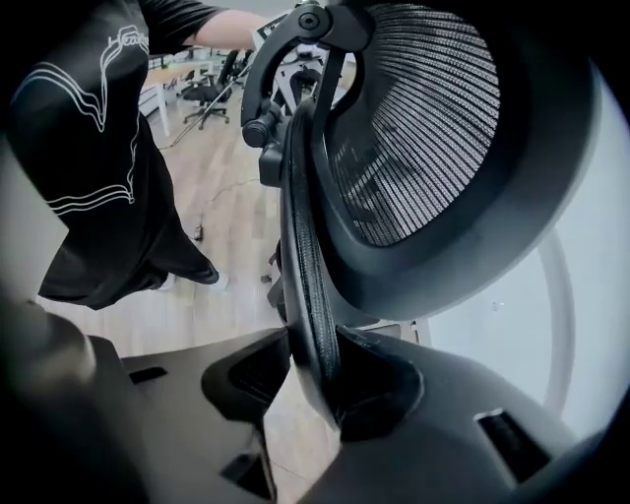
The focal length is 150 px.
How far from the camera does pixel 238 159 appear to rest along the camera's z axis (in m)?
1.328

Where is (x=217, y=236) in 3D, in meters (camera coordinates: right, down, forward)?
(-0.750, -0.117, 1.006)

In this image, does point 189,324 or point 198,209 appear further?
point 198,209

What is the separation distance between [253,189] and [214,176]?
416 millimetres

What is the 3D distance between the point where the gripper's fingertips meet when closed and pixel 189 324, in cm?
109.5

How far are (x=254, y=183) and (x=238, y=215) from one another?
392 mm

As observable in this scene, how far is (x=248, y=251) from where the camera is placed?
3.506ft

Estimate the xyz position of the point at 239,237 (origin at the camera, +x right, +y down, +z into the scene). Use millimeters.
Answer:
(-589, -111, 1075)

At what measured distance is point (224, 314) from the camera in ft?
2.787

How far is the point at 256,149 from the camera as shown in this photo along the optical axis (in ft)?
4.850

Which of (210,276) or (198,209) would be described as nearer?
(210,276)

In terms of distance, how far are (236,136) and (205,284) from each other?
1795 millimetres

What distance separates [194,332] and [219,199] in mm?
1041

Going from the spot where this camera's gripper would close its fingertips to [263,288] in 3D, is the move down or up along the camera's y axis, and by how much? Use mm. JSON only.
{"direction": "down", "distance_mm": 215}

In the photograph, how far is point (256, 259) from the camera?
3.524 ft

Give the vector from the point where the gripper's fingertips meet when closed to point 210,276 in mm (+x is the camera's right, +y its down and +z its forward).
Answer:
(-653, 97, 703)

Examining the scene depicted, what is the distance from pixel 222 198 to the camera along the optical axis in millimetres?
1123

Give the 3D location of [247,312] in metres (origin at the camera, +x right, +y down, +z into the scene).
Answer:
(-0.463, 0.411, 0.916)

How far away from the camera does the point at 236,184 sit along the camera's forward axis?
47.98 inches

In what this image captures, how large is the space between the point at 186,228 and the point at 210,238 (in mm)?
222

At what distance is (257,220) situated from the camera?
118.0 centimetres

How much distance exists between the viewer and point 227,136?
1401 mm

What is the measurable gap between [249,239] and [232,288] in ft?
1.290
